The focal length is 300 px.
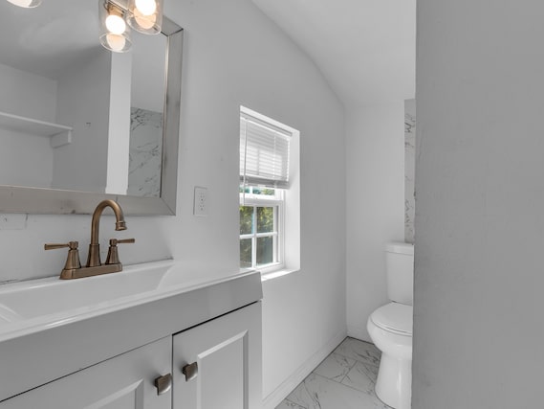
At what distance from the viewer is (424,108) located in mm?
234

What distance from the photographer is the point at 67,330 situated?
0.48 meters

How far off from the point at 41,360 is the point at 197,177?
2.71 feet

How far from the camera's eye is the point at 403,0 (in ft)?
4.88

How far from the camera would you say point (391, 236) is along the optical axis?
2.34 meters

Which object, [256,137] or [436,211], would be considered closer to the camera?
[436,211]

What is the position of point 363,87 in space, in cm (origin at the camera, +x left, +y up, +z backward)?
(-71, 90, -227)

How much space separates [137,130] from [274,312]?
1.12 meters

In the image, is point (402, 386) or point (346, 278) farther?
point (346, 278)

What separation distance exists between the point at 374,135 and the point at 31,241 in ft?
7.60

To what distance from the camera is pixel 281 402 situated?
64.5 inches

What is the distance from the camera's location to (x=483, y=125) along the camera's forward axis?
20 cm

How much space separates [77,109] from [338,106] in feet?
6.62

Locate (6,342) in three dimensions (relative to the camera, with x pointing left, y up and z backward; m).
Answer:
(0.37, -0.19, -0.42)

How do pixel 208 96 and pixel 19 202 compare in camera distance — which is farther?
pixel 208 96

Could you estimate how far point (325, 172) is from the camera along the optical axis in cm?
222

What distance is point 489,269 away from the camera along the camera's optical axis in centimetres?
20

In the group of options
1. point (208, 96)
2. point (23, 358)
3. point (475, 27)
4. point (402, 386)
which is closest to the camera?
point (475, 27)

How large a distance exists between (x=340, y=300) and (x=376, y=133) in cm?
140

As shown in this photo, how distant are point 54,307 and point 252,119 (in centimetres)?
123

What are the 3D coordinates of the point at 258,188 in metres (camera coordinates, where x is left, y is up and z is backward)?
(0.08, 0.10, -1.77)

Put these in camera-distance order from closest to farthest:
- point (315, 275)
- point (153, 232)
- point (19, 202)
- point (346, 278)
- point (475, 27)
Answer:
point (475, 27), point (19, 202), point (153, 232), point (315, 275), point (346, 278)

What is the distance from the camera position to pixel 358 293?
2.49m
